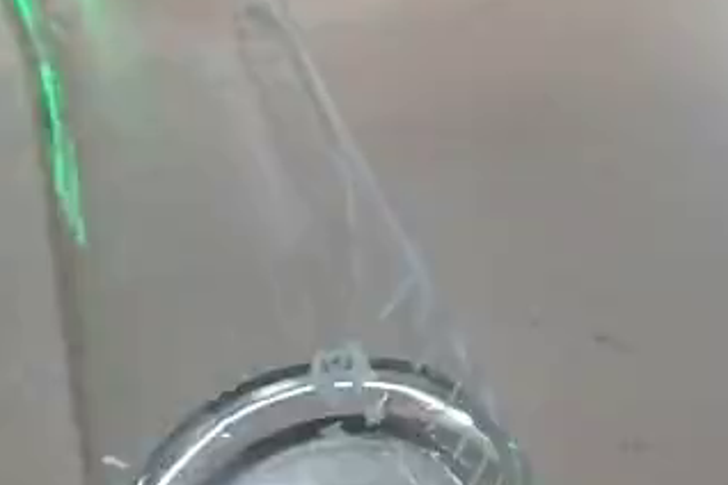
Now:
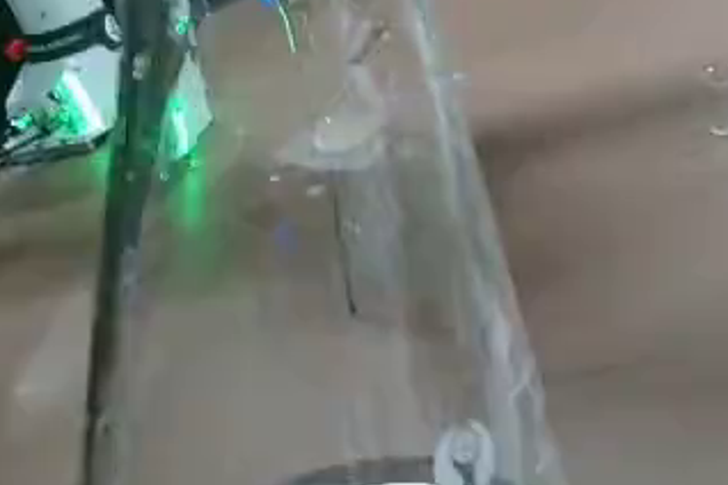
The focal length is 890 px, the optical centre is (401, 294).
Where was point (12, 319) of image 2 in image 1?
out of view
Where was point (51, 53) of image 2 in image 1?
out of view
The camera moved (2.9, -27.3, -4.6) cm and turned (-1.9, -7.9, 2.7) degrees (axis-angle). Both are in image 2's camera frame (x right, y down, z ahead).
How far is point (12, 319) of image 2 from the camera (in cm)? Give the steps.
Same point in image 1: out of view, so can't triangulate
Estimated depth ≈ 83.2 cm
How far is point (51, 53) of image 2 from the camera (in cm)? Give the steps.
Same point in image 1: out of view, so can't triangulate
Estimated depth ≈ 112.8 cm
